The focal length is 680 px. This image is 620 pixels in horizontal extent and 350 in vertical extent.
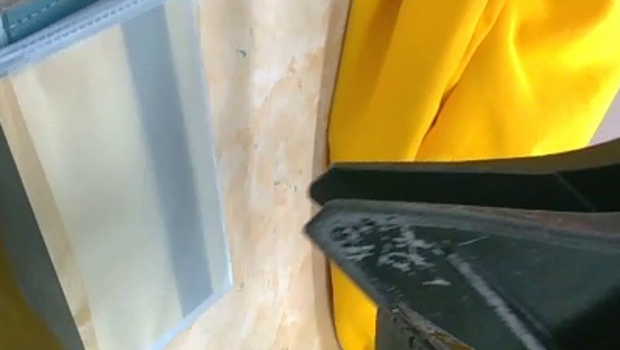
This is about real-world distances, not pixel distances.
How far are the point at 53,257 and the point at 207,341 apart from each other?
4.00 inches

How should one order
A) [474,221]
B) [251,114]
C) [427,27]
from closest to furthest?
[474,221]
[251,114]
[427,27]

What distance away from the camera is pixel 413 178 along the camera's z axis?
0.666 ft

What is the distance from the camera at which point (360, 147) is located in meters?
0.305

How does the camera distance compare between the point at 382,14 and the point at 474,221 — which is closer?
the point at 474,221

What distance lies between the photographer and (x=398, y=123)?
0.300 m

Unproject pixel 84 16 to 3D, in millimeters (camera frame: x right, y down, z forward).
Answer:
(-49, -34, 143)

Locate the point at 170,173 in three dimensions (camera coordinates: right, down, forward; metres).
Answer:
(-0.038, 0.000, 0.178)

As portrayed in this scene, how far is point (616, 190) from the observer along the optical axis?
0.202 meters

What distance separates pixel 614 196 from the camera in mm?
203

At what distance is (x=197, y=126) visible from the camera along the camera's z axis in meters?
0.188

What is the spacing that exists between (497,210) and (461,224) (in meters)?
0.010

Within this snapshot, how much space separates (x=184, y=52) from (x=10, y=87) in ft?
0.195

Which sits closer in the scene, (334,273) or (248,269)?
(248,269)

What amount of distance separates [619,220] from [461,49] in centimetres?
14.7

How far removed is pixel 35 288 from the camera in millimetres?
129

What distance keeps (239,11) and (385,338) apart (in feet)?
0.401

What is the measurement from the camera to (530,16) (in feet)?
1.079

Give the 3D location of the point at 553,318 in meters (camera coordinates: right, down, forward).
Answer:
(0.061, 0.037, 0.179)

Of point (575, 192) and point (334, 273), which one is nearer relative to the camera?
point (575, 192)

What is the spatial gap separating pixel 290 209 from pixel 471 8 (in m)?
0.111

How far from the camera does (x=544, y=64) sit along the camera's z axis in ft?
1.086

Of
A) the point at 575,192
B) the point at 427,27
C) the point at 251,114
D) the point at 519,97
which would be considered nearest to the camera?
the point at 575,192
